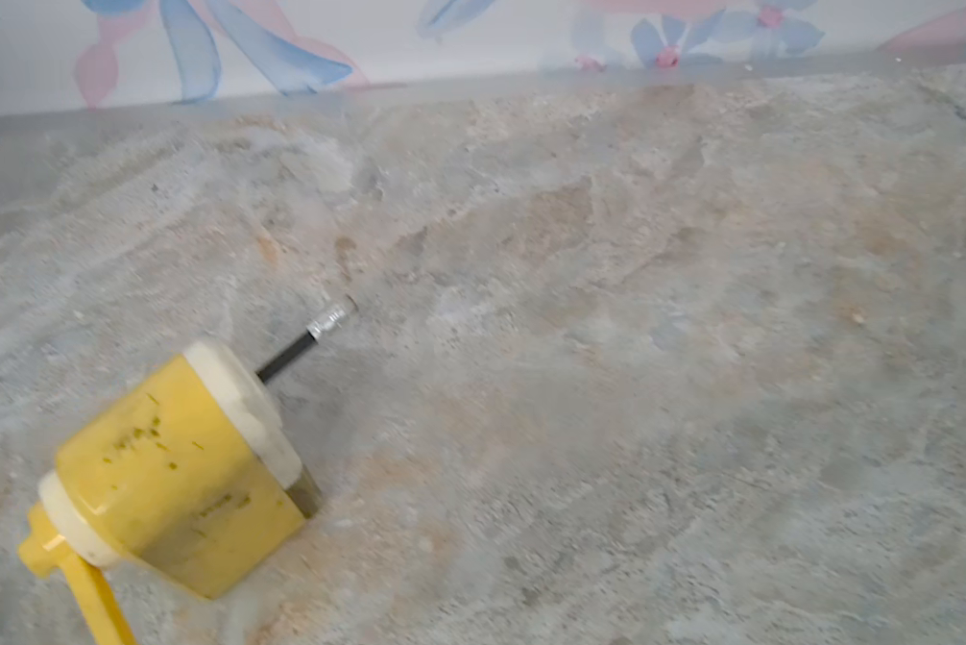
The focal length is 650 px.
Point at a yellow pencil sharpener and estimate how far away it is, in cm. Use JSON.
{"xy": [180, 489], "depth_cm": 19.9}
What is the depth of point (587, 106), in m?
0.372
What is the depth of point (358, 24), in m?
0.399
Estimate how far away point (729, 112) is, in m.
0.356
